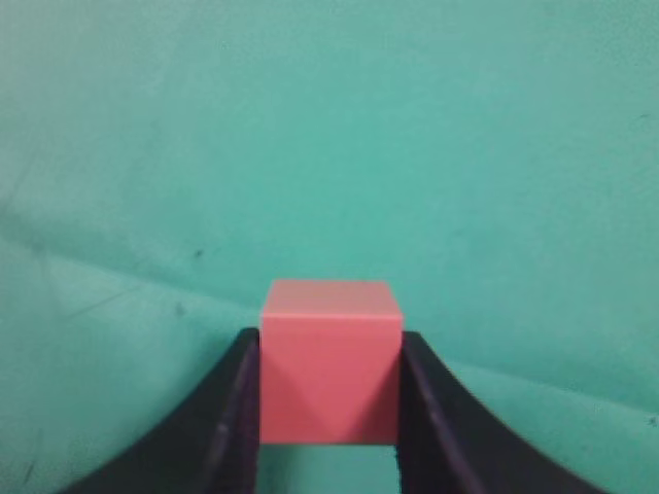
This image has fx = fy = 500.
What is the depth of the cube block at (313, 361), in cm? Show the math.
Physical size: about 2.8 cm
Edges: (260, 361), (397, 362)
Apparent size = sqrt((397 - 260)^2 + (362 - 361)^2) = 137 px
Depth = focal length * physical size / apparent size = 500 * 2.8 / 137 = 10.2 cm
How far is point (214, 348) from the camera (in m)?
0.198
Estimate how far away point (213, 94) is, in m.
0.203
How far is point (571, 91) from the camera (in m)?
0.210
